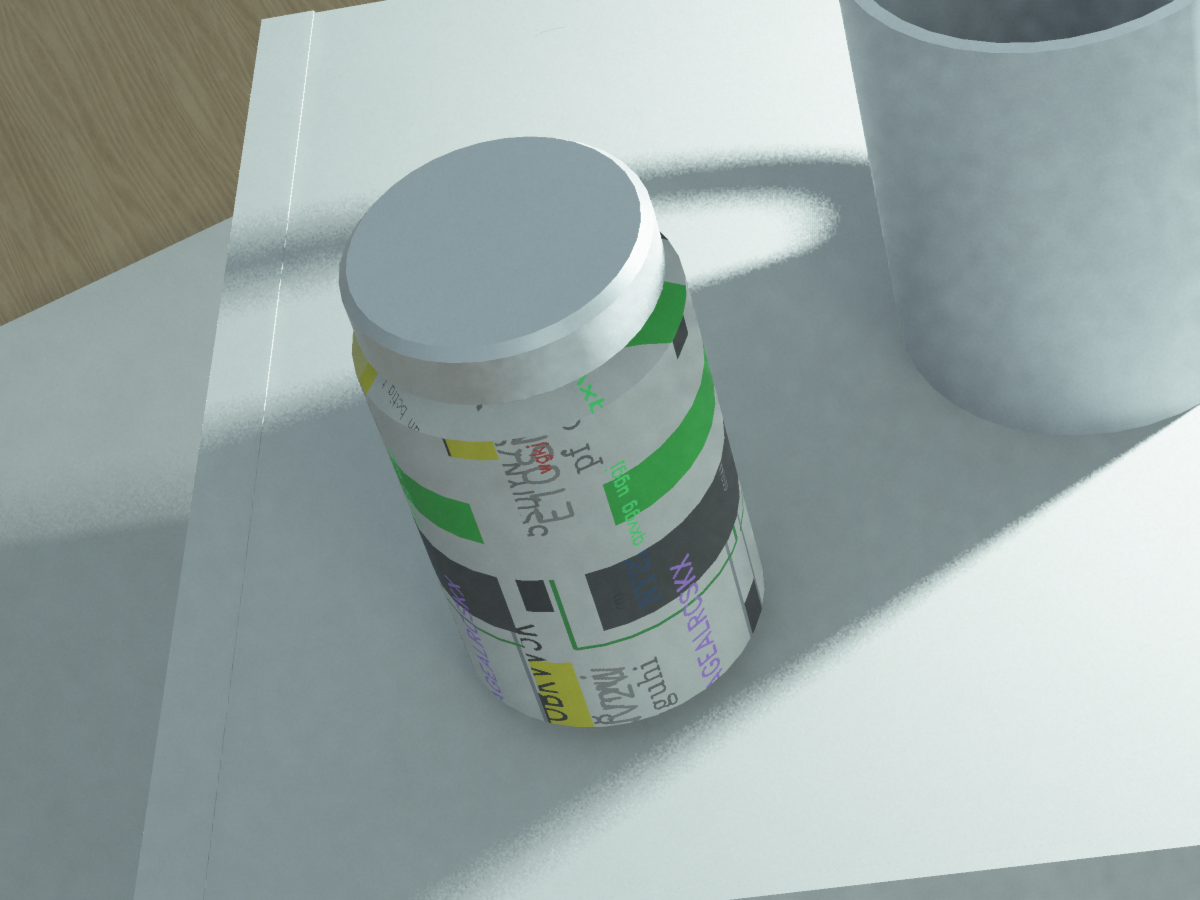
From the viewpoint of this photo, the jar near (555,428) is 49 cm away.
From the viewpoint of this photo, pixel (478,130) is 70 cm away.
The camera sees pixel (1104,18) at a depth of 60 cm.
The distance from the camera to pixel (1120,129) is 52 cm.
